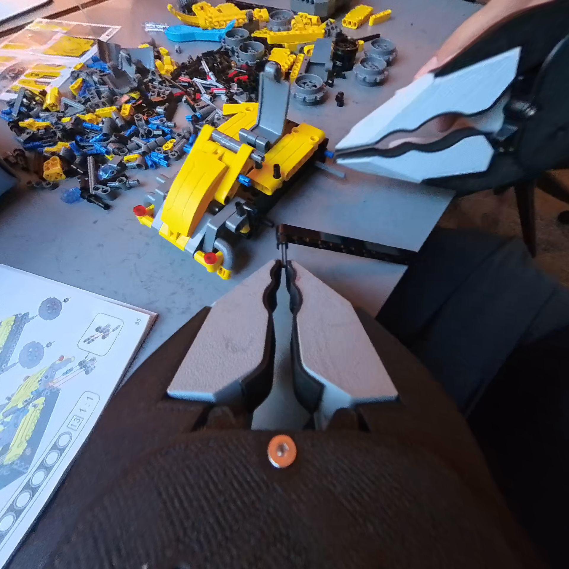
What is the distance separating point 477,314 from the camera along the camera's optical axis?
25.1 centimetres

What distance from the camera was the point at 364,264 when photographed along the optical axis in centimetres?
17.3

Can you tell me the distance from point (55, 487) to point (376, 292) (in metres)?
0.200

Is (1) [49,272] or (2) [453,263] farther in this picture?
(2) [453,263]

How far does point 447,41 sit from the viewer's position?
0.510 feet

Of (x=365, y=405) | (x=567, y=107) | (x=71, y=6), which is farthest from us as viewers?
(x=71, y=6)

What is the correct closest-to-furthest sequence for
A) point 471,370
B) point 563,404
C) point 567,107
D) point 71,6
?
1. point 567,107
2. point 563,404
3. point 471,370
4. point 71,6

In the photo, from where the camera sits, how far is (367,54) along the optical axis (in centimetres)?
28.5

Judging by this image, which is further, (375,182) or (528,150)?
(375,182)

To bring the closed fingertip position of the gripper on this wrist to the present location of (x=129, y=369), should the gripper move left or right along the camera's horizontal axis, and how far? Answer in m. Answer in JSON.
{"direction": "left", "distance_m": 0.092}

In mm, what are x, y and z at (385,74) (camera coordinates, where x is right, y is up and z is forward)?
(112, 233, 265)

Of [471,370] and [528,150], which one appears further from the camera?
[471,370]

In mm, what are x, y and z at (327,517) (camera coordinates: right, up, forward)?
(7, -40, 41)

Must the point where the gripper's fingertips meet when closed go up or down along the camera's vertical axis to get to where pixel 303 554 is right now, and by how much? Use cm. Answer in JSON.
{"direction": "down", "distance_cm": 5.8}

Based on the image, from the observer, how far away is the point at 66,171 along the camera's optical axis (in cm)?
20.4

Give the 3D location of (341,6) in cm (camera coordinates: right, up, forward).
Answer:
(8.7, 42.4, 36.4)

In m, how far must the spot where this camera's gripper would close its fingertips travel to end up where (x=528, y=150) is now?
0.171

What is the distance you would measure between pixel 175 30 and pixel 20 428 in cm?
44.8

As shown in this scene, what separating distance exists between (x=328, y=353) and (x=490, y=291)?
0.281 meters

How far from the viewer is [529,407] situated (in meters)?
0.176

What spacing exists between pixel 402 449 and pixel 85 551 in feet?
0.191

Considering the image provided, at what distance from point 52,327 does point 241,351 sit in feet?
0.495

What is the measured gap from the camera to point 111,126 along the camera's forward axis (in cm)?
22.5

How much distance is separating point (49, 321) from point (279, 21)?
0.412 meters

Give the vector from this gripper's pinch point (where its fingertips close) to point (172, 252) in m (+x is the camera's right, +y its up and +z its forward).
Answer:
(-0.083, 0.009, 0.024)

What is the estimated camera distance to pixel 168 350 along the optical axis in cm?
7.7

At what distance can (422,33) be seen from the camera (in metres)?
0.329
